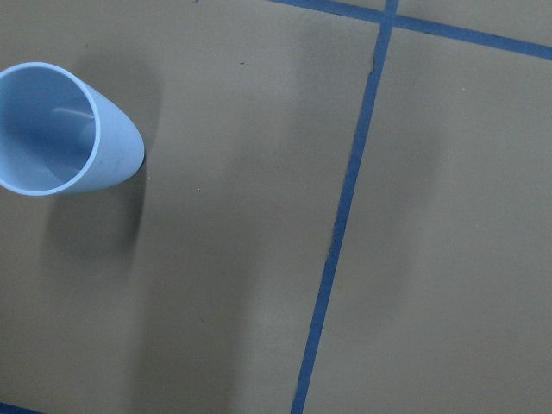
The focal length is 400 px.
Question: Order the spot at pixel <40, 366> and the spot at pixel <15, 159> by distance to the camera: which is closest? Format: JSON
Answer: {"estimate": "spot at pixel <15, 159>"}

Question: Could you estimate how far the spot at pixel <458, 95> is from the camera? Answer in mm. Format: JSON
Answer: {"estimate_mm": 322}

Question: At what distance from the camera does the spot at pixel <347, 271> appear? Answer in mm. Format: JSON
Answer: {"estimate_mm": 328}

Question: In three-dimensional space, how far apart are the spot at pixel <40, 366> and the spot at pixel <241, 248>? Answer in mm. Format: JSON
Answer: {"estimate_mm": 201}

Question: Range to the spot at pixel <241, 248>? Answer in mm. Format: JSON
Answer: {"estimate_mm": 331}

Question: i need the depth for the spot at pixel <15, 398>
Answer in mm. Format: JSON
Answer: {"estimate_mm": 342}

